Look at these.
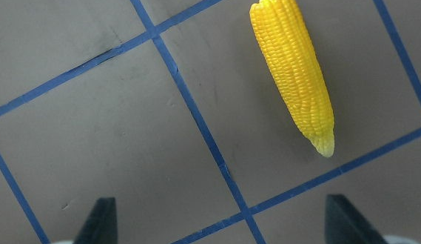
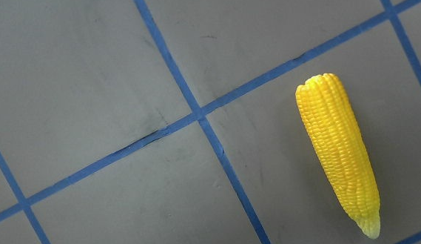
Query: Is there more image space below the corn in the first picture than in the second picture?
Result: yes
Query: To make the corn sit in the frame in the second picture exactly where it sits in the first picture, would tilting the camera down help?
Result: yes
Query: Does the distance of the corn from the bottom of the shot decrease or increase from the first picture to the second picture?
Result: decrease
